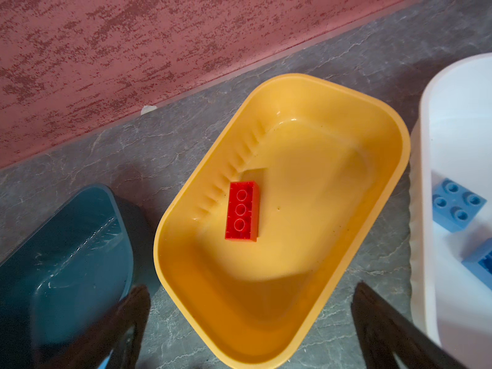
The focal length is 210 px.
From the wrist camera's view, which side of the blue lego at (457, 204) faces toward the gripper: right or left?
Answer: left
If someone said the red lego at (244, 191) is to the right of the blue lego at (457, 204) in this photo, would they be wrong?
Answer: yes
